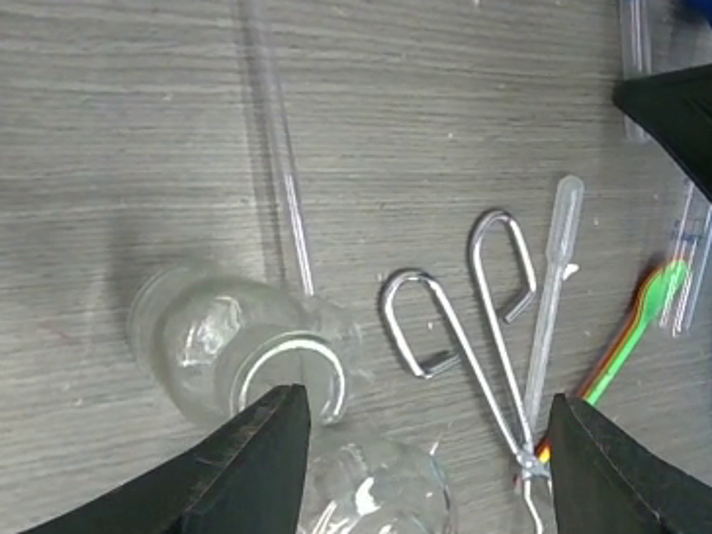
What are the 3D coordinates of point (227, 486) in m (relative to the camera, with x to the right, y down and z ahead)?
(-0.016, 0.027, 0.095)

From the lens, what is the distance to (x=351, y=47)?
28.1 centimetres

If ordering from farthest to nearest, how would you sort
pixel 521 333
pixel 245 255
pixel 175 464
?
1. pixel 521 333
2. pixel 245 255
3. pixel 175 464

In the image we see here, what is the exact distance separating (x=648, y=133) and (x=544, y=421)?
0.151m

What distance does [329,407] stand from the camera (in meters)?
0.212

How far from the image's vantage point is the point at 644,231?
38.2 centimetres

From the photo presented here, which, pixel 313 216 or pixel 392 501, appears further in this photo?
pixel 313 216

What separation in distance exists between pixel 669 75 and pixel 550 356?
139mm

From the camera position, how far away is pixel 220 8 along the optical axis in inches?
10.04

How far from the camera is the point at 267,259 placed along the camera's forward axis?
0.280m

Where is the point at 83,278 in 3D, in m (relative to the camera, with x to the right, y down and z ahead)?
(-0.084, 0.004, 0.249)

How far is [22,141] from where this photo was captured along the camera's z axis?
0.233 metres

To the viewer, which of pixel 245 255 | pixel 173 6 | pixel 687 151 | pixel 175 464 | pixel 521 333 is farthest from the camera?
pixel 521 333

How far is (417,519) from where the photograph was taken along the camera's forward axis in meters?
0.262

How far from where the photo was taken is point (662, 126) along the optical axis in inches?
13.03

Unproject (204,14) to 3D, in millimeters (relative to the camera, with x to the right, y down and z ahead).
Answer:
(-47, -79, 253)

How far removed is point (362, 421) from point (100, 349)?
0.359 feet

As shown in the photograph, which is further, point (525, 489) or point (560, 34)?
point (525, 489)

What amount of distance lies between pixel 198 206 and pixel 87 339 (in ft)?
0.182

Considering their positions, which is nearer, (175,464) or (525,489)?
(175,464)

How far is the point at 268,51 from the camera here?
26.5cm

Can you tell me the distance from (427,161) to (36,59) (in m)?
0.141
